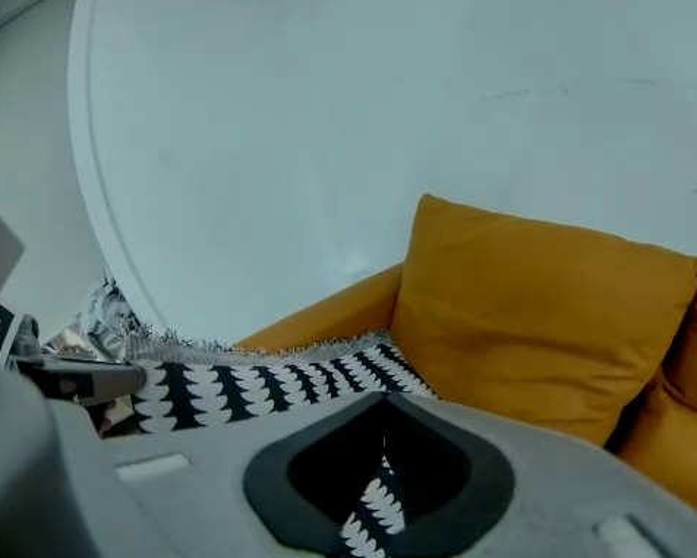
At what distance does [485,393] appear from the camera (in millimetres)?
275

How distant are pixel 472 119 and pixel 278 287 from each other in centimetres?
106.2

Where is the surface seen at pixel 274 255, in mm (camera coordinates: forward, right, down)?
(1089, -364, -114)

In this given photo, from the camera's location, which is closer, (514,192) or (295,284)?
(514,192)

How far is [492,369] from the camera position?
0.905ft

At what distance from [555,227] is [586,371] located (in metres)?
0.203

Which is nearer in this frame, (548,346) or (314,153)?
(548,346)

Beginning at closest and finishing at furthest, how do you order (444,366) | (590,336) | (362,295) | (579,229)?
(590,336)
(579,229)
(444,366)
(362,295)

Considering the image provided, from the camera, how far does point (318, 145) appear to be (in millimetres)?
984

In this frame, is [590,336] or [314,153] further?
[314,153]

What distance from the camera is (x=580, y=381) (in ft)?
0.562

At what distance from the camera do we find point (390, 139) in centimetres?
61.6

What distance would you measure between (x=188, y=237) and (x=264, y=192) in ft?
1.278

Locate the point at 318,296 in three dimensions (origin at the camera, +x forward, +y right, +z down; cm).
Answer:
(126.5, -17.1, 9.9)

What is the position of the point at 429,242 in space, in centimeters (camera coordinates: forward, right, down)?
(42.1, 16.1, -7.5)

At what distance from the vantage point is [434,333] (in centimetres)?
38.6

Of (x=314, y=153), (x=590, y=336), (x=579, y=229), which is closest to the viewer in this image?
(x=590, y=336)

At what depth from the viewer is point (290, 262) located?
1.139m

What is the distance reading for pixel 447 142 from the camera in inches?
18.12

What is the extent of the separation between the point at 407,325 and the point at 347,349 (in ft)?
0.507

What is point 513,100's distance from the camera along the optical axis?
0.289 metres

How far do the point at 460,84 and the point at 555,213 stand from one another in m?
0.354

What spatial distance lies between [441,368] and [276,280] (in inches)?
37.21
